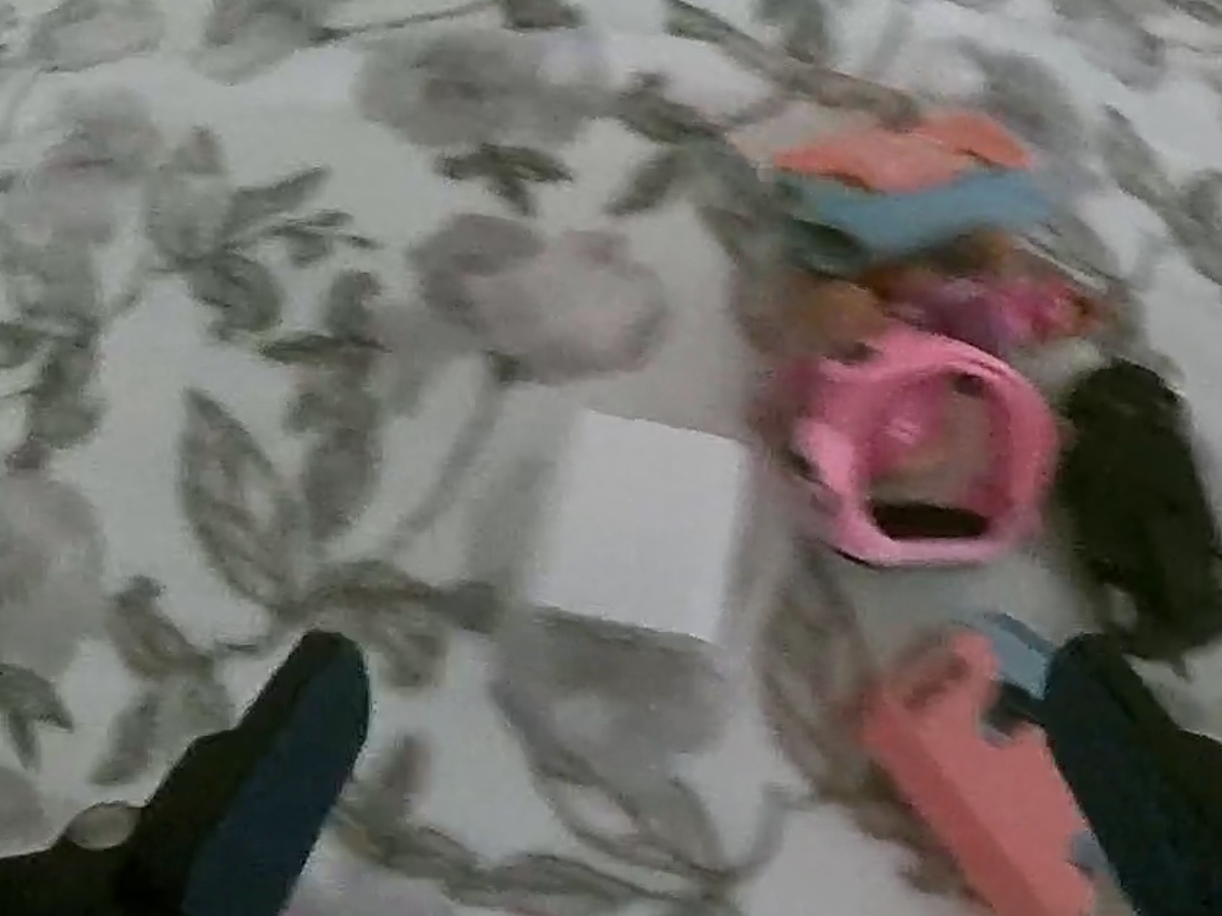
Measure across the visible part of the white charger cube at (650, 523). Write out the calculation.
Actual span ≈ 4.5 cm
Edges: (629, 641), (669, 426)
Apparent span = √((669 − 629)² + (641 − 426)²) = 219 px
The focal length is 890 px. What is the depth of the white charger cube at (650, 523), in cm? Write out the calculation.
Distance = focal length × actual span / apparent span = 890 × 4.5 / 219 = 18.3 cm
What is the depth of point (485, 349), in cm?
21.7
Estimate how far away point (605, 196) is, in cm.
23.9
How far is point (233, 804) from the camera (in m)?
0.072
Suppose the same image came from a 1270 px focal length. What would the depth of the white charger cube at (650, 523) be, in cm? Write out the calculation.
Distance = focal length × actual span / apparent span = 1270 × 4.5 / 219 = 26.1 cm
